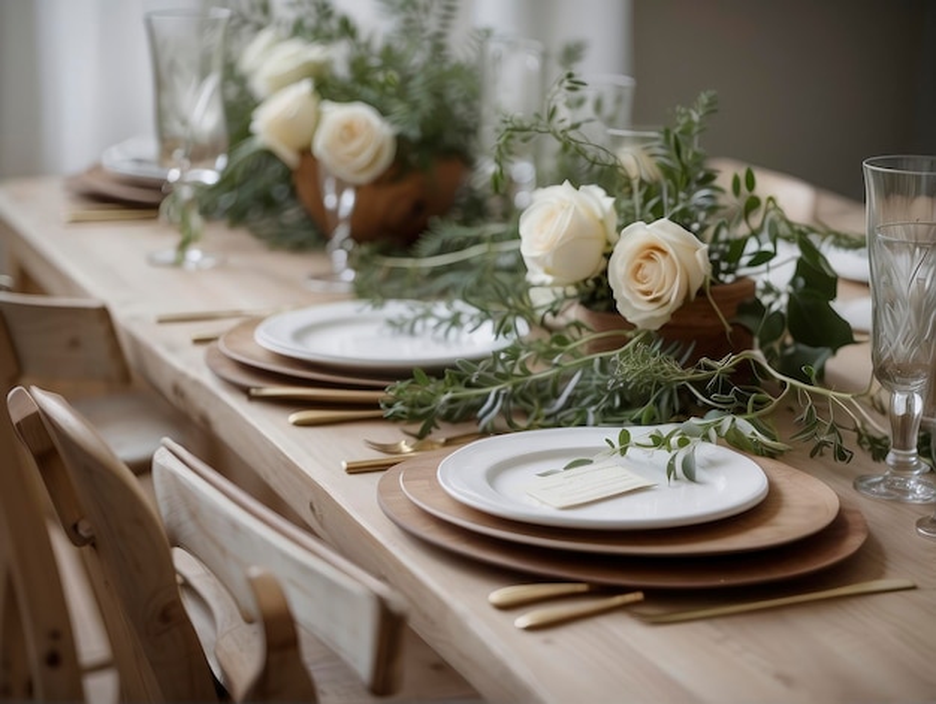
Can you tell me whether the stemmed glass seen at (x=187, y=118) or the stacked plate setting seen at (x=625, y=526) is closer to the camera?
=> the stacked plate setting
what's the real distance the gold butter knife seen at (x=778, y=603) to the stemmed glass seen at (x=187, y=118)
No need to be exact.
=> 4 ft
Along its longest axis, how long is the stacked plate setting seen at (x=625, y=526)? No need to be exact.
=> 1 ft
